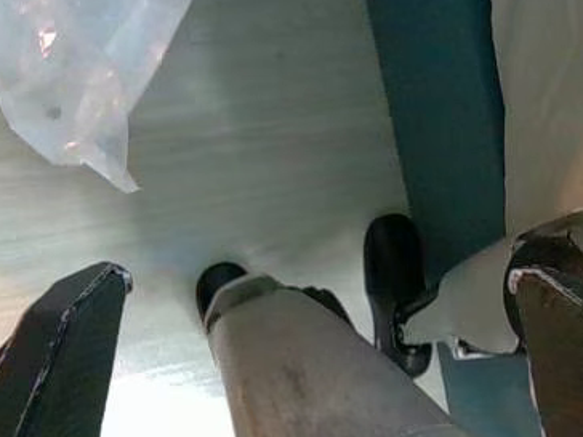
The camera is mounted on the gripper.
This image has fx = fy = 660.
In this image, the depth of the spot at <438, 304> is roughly twenty-three inches.
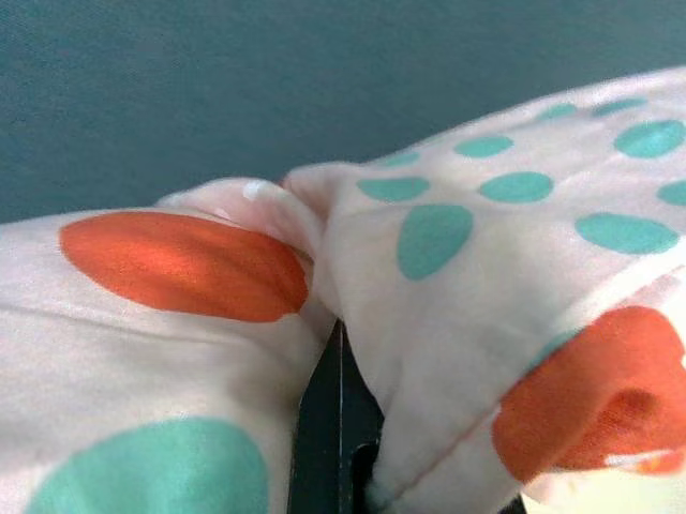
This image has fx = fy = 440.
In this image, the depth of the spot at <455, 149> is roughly four inches.
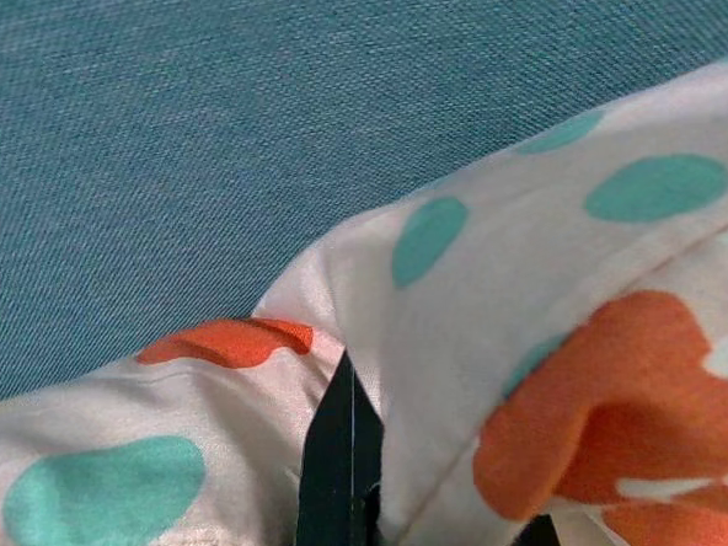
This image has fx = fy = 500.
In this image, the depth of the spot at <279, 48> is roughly four inches.
